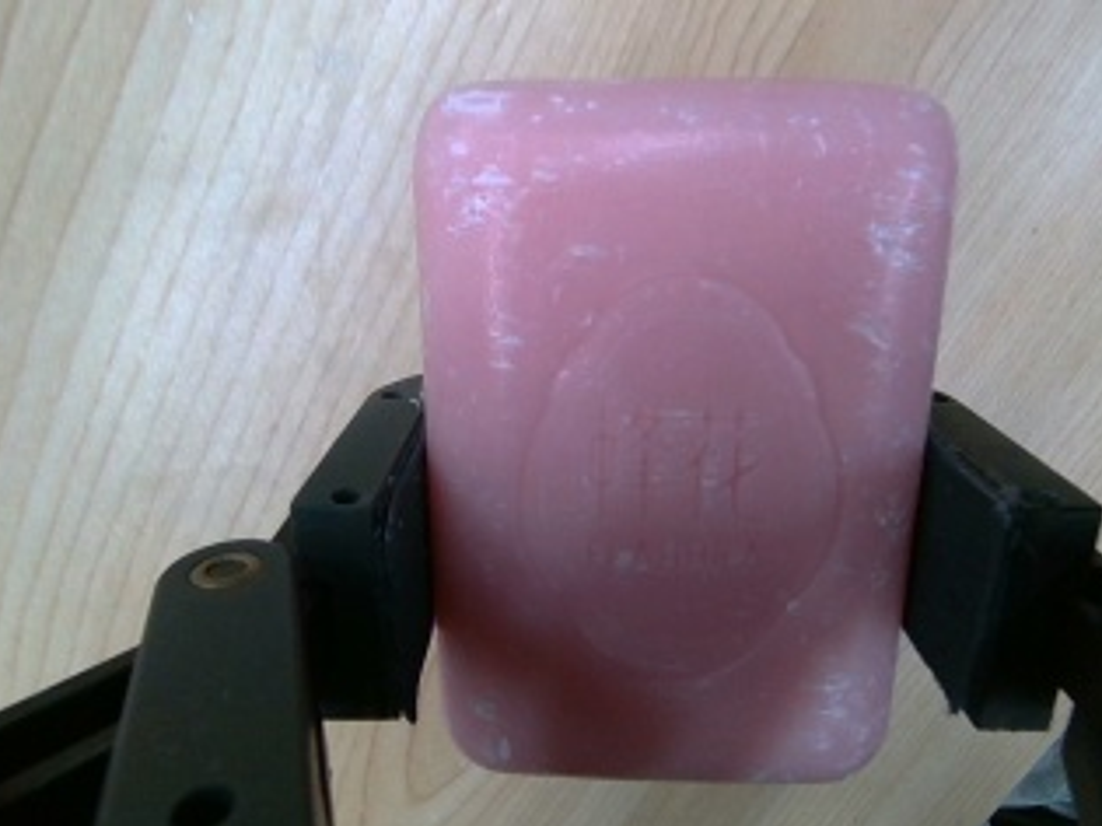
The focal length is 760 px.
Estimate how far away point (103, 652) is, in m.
0.163
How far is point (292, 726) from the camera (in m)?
0.051
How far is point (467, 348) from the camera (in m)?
0.067
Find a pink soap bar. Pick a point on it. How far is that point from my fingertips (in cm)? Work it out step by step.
Where the fingertips would meet: at (645, 433), depth ≈ 11.2 cm
Pink soap bar: at (683, 232), depth ≈ 6.4 cm
Forward = object depth − fingertip depth = 6.4 − 11.2 = -4.8 cm
Right of the fingertips ≈ -0.1 cm
Down from the fingertips ≈ -1.8 cm
Distance = √(forward² + right² + down²) = √((-4.8)² + (-0.1)² + (-1.8)²) = 5.1 cm
